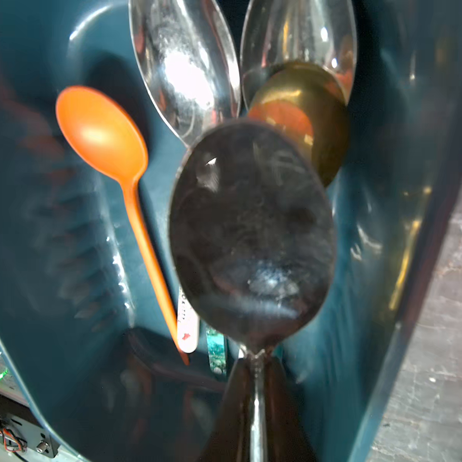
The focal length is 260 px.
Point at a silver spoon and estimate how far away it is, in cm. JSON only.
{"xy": [293, 31], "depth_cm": 8.5}
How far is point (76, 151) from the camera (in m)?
0.132
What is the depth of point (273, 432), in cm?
6.3
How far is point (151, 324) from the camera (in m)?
0.187
